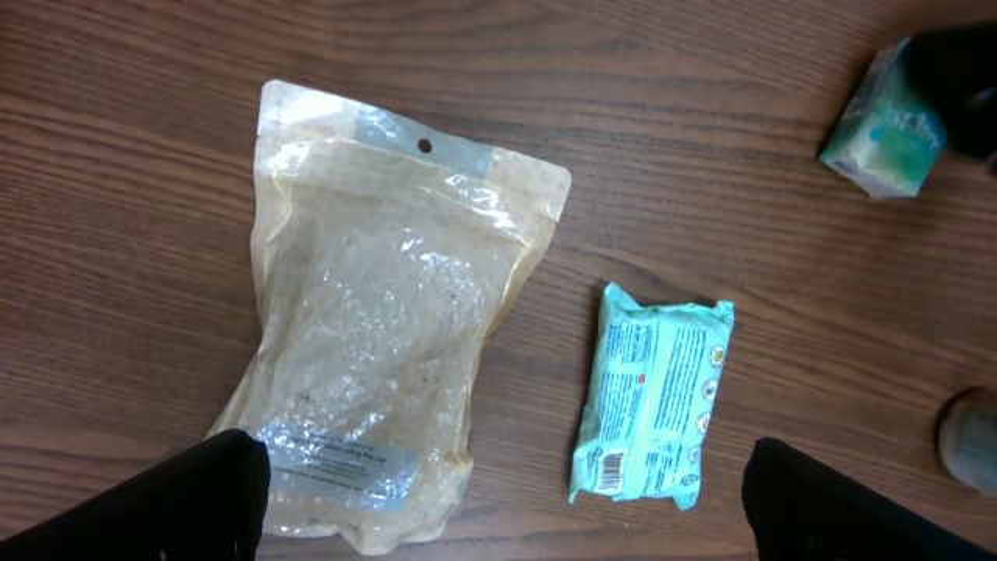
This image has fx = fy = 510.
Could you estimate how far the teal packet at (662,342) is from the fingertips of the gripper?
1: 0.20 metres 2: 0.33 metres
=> 1
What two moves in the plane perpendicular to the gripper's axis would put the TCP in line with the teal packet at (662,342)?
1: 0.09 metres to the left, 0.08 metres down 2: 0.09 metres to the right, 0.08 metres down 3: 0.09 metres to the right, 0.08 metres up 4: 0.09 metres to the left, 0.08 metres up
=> 2
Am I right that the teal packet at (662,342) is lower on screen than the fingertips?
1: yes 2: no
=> 2
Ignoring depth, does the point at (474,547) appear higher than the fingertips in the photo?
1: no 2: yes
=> 1
